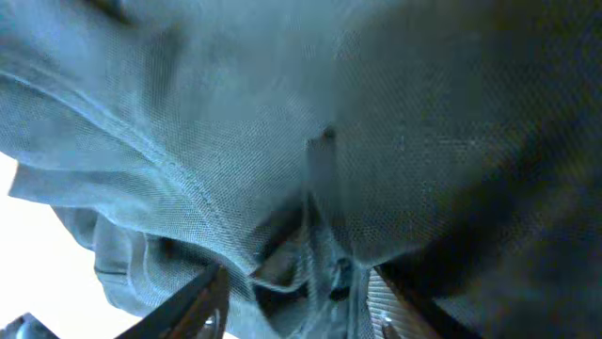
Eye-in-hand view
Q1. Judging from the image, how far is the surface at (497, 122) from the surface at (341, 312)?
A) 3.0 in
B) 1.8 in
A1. A

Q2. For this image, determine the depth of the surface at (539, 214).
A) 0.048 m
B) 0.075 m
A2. B

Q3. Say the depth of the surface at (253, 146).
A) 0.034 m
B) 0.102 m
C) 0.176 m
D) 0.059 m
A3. B

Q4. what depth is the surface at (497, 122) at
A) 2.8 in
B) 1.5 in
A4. A

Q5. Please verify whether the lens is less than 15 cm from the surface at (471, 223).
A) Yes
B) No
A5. A

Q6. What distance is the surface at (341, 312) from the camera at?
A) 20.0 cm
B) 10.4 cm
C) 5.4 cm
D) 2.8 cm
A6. B

